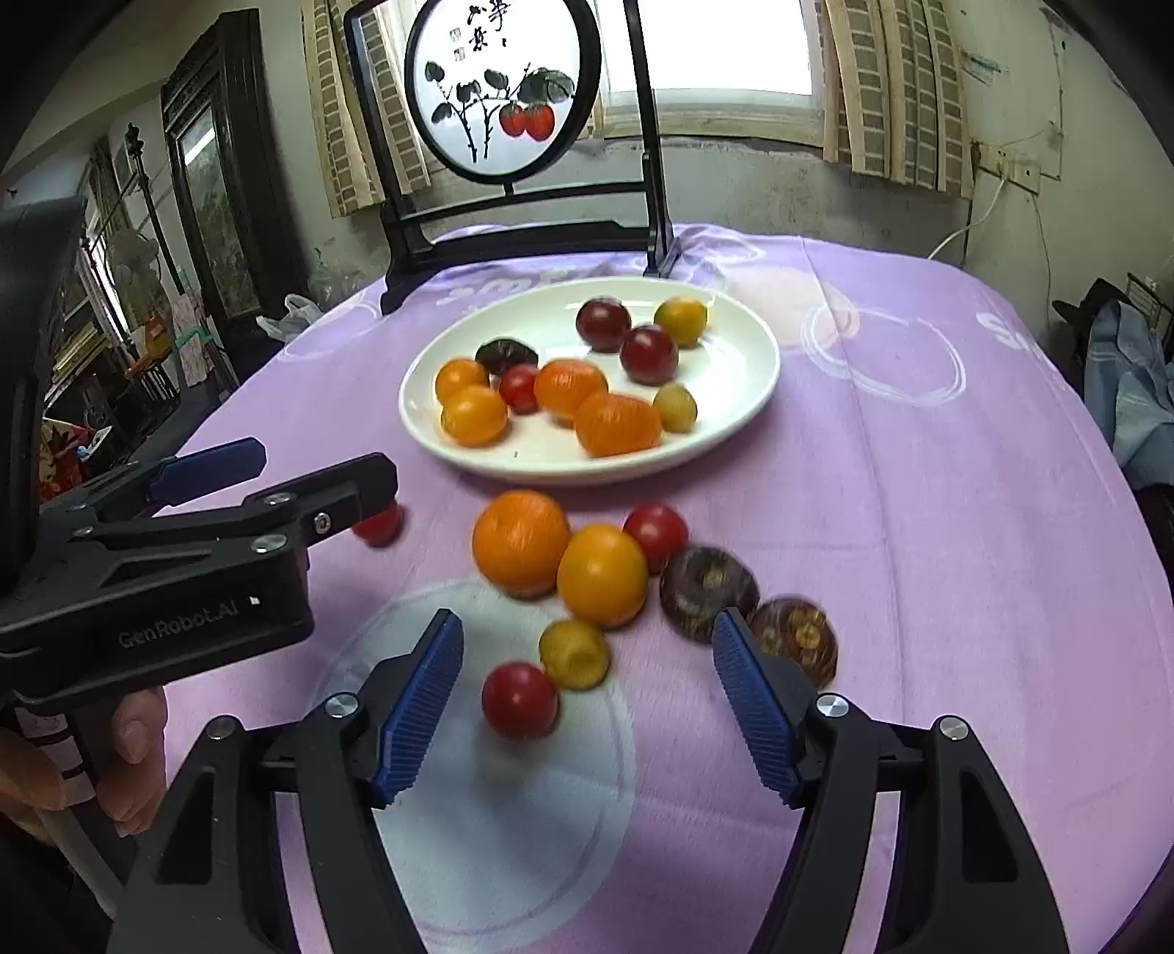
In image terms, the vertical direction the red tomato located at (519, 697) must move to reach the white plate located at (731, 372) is up.
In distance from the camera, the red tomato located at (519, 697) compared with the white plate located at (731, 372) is closer.
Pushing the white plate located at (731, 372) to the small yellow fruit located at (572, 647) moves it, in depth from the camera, closer
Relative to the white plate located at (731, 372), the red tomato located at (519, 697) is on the left in the image.
